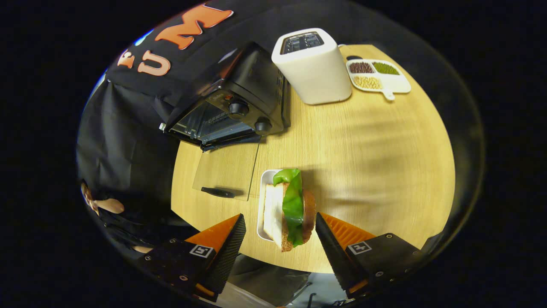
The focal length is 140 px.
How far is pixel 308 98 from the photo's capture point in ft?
0.898

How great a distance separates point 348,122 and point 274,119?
0.153 metres

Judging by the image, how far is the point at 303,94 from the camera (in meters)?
0.266

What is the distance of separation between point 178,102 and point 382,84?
55.4cm

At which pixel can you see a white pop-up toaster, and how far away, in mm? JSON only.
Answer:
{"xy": [314, 68], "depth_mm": 174}

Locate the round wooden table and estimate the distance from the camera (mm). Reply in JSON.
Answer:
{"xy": [376, 162], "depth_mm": 216}

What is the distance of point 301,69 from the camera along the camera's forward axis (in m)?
0.181

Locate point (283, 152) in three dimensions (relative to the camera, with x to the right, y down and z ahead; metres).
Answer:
(0.014, -0.019, 0.321)

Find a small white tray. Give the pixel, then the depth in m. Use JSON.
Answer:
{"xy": [261, 201], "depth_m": 0.268}

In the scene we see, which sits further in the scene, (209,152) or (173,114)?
(209,152)

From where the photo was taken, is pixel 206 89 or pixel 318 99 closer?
pixel 206 89

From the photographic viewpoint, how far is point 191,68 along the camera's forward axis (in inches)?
19.49

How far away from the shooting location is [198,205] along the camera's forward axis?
0.473 metres

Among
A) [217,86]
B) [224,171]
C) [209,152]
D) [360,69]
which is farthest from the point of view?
[209,152]

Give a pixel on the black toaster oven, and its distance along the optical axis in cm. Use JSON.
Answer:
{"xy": [239, 98], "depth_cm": 20.2}

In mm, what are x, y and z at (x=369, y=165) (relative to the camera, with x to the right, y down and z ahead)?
(173, 13, 222)

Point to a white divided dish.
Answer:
(397, 83)

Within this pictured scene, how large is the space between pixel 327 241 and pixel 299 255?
0.779 feet

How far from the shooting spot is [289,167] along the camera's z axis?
12.09 inches

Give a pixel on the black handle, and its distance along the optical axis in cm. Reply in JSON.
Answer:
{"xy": [218, 192], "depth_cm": 32.6}

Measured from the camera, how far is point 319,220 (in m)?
0.128

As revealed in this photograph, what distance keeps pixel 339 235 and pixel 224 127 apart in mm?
412

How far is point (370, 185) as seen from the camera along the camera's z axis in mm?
215
